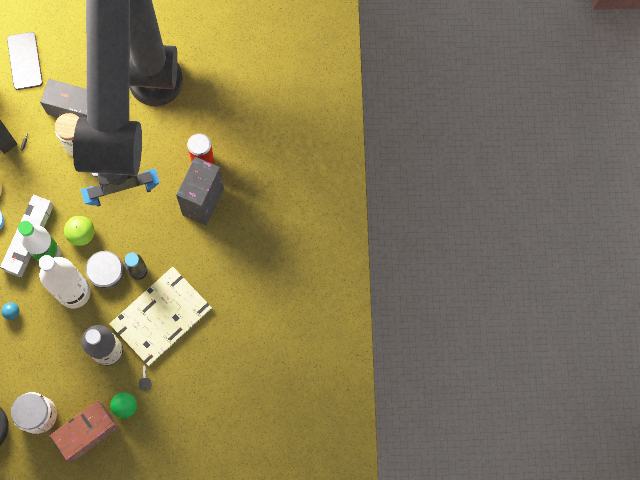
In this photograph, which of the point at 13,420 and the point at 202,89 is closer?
the point at 13,420

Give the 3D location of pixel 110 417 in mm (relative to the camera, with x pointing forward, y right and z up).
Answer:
(2341, -456, -387)

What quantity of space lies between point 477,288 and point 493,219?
233 mm

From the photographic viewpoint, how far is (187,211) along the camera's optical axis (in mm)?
2451

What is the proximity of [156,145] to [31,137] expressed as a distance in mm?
296

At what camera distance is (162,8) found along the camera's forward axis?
263.9 centimetres

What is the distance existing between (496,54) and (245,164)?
135.6 centimetres

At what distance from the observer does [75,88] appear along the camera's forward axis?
8.181 feet

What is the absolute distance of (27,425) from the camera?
7.504 feet

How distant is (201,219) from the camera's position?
2468 millimetres

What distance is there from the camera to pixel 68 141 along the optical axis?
2.430 metres

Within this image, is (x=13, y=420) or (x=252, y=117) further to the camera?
(x=252, y=117)

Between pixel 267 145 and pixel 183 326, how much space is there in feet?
1.564

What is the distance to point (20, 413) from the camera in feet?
7.522

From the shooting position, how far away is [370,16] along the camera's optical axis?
3.596 metres

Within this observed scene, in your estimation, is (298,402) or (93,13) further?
(298,402)

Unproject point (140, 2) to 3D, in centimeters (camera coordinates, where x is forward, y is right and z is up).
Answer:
(211.8, -35.4, 46.8)

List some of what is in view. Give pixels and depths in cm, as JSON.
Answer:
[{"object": "bottle", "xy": [102, 345], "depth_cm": 226.2}, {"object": "ball", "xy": [10, 311], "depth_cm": 240.2}]
